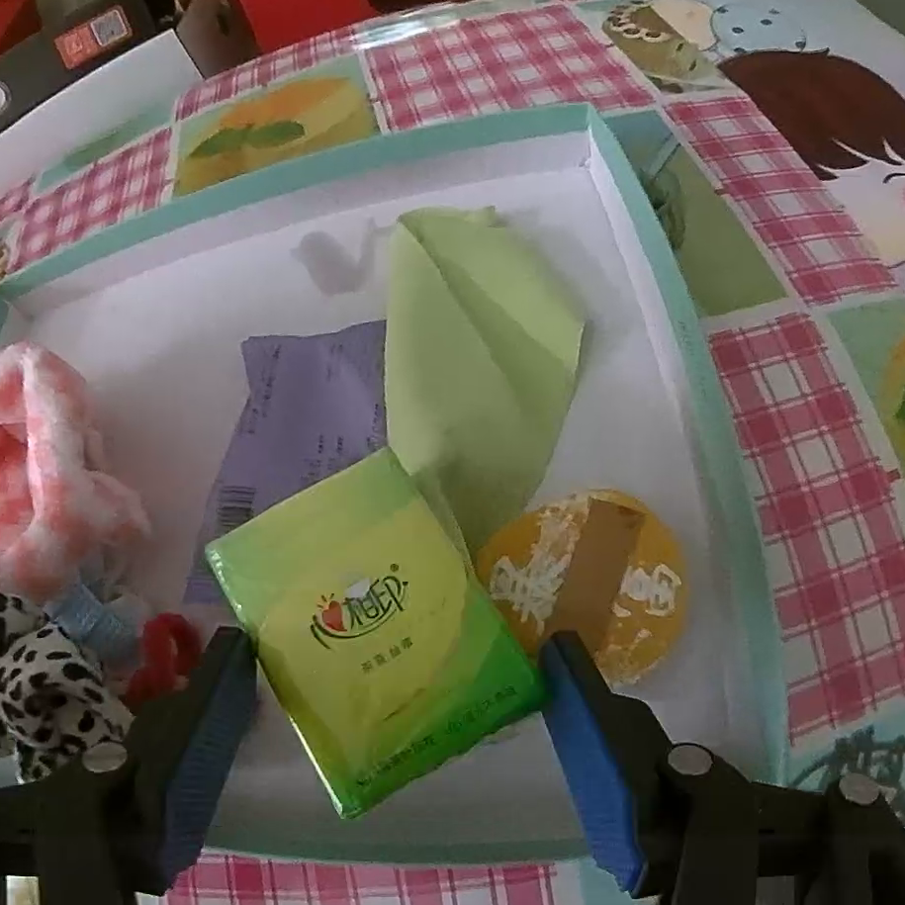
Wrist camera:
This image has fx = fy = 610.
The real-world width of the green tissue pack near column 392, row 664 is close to 4.4 cm.
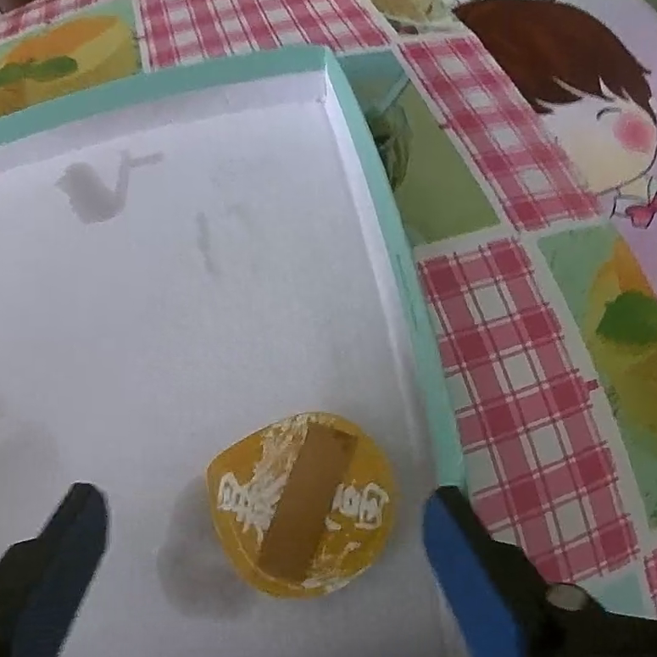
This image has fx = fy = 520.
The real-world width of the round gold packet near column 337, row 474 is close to 5.1 cm.
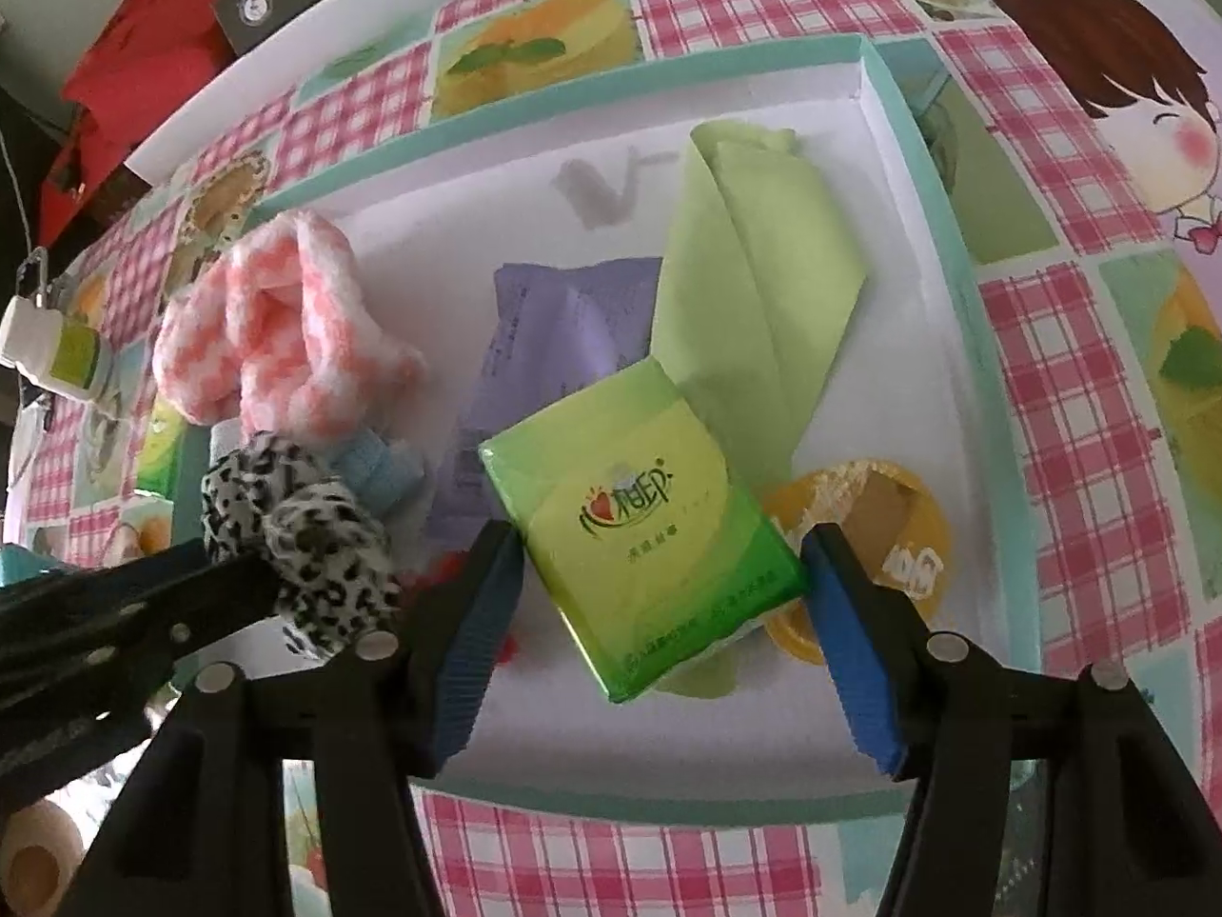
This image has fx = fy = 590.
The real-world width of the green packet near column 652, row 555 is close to 4.3 cm.
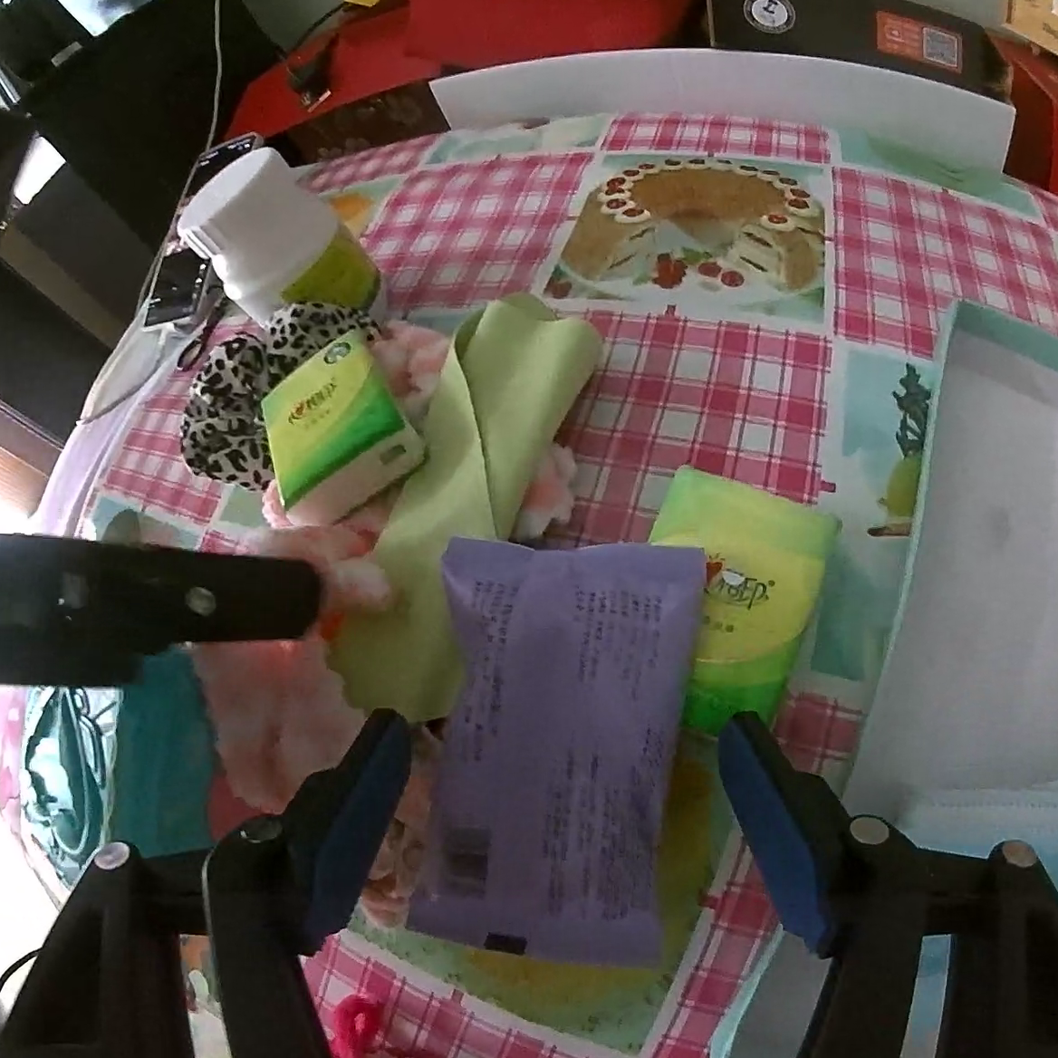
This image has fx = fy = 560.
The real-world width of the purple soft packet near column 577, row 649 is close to 4.8 cm.
